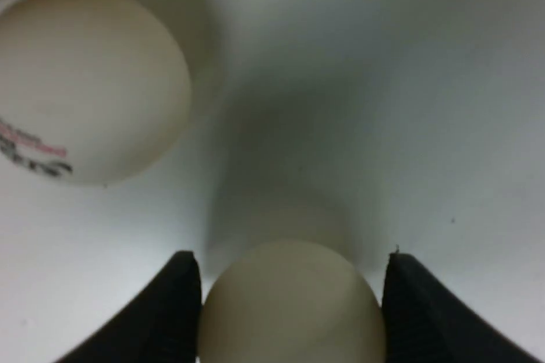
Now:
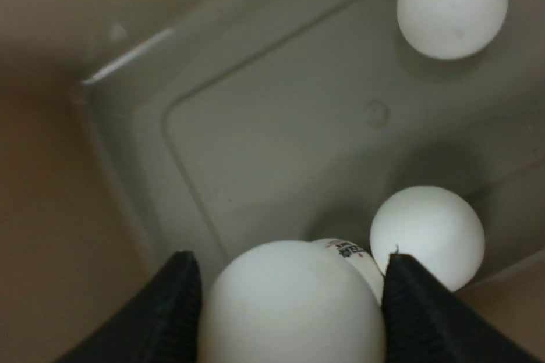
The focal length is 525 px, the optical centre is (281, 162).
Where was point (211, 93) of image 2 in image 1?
out of view
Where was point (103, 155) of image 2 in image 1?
out of view
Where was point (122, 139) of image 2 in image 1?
out of view
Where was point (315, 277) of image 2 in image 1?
moved
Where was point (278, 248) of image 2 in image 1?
moved
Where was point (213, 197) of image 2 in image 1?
out of view
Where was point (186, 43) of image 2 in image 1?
out of view
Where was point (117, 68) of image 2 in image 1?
out of view
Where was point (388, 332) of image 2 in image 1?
on the gripper
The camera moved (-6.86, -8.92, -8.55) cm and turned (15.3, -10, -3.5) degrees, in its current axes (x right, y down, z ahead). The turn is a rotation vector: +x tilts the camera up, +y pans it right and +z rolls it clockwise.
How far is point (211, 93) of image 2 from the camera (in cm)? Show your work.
In image 1: out of view, so can't triangulate
Depth ≈ 25.1 cm
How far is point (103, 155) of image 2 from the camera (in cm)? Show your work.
In image 1: out of view, so can't triangulate
Depth ≈ 25.1 cm
